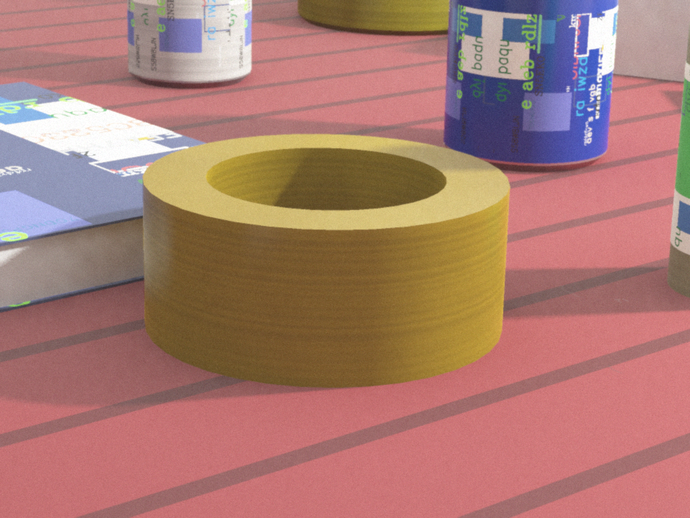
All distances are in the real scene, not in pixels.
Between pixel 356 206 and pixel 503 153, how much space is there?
0.171 metres

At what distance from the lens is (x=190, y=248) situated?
0.487 metres

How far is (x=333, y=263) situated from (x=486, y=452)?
0.234 ft

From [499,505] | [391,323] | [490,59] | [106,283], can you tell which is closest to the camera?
[499,505]

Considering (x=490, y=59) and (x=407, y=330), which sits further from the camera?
(x=490, y=59)

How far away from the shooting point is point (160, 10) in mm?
859

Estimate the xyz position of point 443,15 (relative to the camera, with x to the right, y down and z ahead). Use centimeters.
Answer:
(6.2, -15.2, 103.6)

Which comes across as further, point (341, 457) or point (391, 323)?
point (391, 323)

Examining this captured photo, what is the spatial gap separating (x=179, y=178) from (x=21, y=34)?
52.8cm

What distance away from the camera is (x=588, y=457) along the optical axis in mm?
442

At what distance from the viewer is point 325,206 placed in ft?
1.859

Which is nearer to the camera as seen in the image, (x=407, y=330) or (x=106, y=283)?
(x=407, y=330)

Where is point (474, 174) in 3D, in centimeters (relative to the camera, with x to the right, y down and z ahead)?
(4.1, -2.7, 53.1)

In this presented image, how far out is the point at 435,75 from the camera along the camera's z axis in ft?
3.028

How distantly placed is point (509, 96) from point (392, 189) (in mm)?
171

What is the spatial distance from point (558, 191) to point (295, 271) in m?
0.248

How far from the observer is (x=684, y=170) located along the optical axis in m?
0.563

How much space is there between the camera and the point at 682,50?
2.994 feet

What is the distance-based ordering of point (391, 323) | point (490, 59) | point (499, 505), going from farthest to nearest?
point (490, 59) > point (391, 323) > point (499, 505)

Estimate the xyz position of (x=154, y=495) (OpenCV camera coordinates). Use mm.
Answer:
(-47, 59, 414)

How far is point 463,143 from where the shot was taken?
0.732 metres

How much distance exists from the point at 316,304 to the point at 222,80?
41.6 cm

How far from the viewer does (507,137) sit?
0.718m
